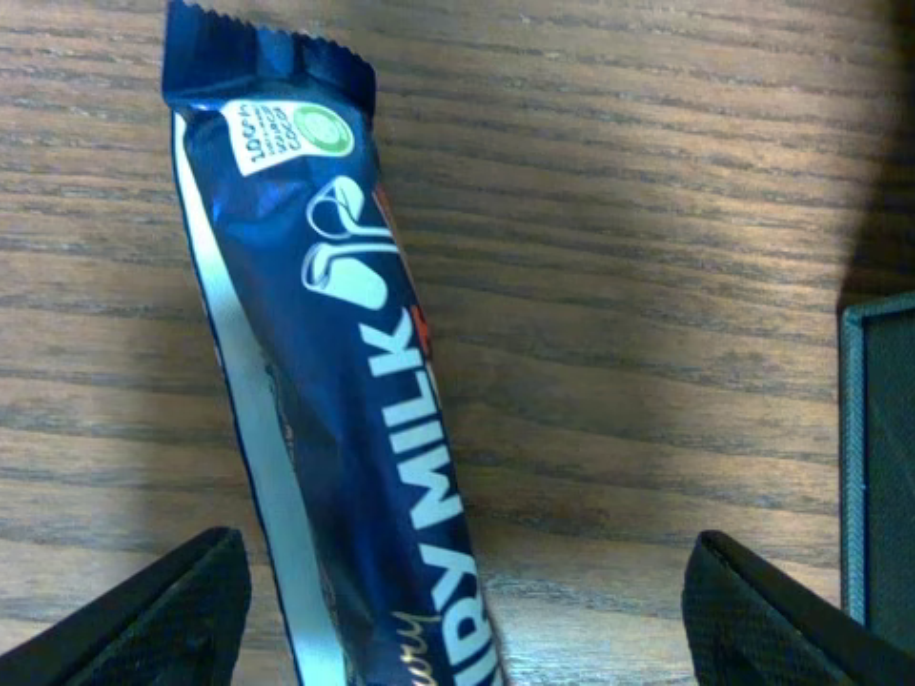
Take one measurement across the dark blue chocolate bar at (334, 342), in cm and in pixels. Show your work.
Actual size ≈ 3.4 cm
Edge pixels: (224, 366), (425, 324)
Size in the image = √((425 - 224)² + (366 - 324)²) = 205 px
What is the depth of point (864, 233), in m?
0.129
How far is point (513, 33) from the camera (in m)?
0.123
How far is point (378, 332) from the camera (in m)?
0.089
